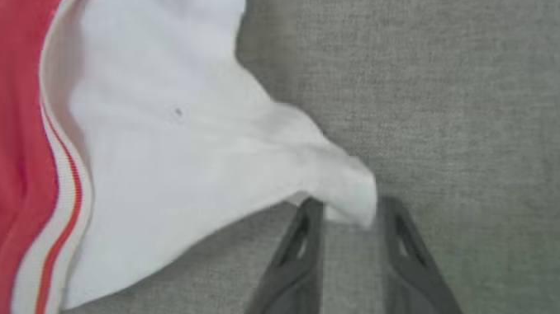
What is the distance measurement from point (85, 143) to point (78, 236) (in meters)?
0.036

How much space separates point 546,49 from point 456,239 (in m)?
0.068

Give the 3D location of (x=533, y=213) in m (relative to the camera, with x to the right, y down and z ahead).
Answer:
(0.079, 0.017, 0.113)

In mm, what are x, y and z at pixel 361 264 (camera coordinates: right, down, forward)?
(28, 38, 135)

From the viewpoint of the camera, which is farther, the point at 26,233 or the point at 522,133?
the point at 26,233

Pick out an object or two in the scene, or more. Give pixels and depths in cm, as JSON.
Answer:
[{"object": "white sleeve", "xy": [175, 130], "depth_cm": 15.8}]

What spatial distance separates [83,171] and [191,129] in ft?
0.153

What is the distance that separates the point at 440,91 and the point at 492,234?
5.0 centimetres

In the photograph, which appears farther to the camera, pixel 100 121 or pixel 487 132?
pixel 100 121

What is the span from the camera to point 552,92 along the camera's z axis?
4.57 inches

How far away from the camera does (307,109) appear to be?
14.7 centimetres

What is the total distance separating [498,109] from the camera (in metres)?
0.122

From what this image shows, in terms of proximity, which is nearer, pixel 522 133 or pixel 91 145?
pixel 522 133

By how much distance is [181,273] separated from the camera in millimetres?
163

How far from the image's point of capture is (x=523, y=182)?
11.6cm

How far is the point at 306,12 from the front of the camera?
152 mm

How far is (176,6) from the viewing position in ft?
0.518

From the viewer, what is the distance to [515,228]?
11.5 cm
